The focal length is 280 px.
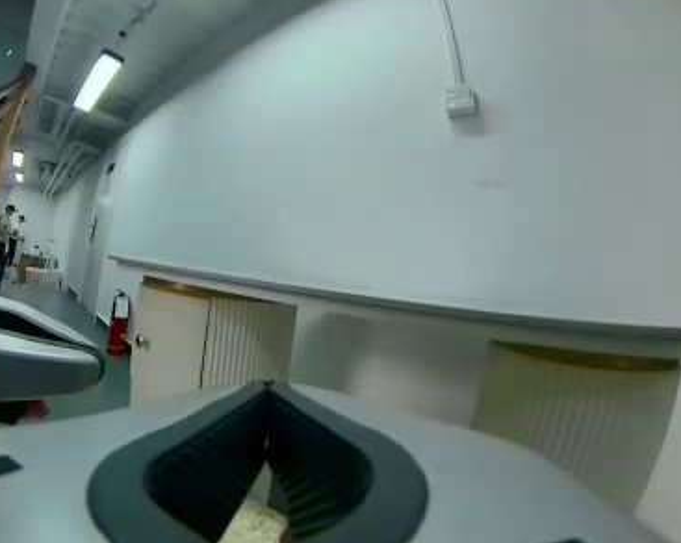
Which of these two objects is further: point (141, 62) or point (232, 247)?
point (141, 62)

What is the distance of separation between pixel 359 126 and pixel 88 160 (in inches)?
201.25

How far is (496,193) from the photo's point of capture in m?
0.72

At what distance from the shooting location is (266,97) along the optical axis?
47.47 inches

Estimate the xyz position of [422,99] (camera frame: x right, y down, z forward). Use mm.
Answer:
(290, -553, 831)

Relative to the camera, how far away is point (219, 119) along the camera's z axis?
139.9 cm

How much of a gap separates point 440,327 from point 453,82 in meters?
0.86

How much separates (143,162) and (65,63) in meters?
1.58

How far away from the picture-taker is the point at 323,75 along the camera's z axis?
40.91 inches

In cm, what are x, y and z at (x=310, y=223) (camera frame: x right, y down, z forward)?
(-10.5, -17.5, 100.1)

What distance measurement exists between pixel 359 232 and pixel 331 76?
0.70 m

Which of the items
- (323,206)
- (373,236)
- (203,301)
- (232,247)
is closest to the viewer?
(203,301)

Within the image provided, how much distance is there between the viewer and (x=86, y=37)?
1298mm

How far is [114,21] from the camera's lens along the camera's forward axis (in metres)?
1.23

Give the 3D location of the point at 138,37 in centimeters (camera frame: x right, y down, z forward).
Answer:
(-161.5, -199.6, 148.1)

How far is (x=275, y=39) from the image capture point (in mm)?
1237

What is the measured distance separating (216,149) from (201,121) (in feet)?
1.22

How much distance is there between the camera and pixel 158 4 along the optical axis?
119.7 centimetres

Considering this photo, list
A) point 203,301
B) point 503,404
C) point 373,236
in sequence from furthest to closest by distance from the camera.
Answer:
1. point 373,236
2. point 203,301
3. point 503,404

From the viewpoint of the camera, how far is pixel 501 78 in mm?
709

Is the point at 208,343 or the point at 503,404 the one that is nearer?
the point at 503,404

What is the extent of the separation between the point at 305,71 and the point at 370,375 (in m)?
1.27

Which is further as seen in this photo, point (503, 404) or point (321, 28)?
point (321, 28)
